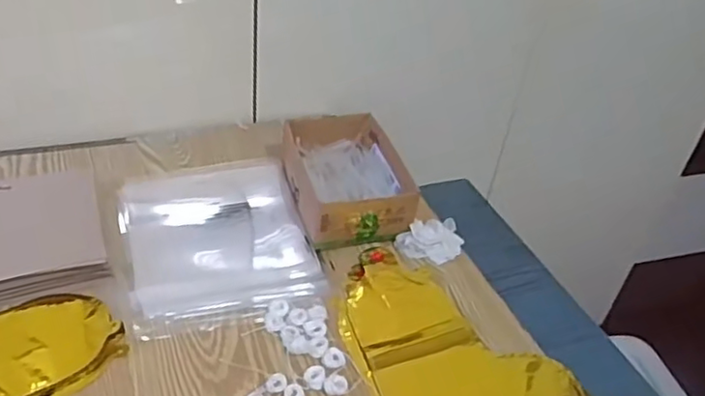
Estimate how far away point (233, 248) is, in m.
0.770
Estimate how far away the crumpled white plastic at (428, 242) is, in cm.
74.8
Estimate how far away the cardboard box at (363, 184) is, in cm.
80.2
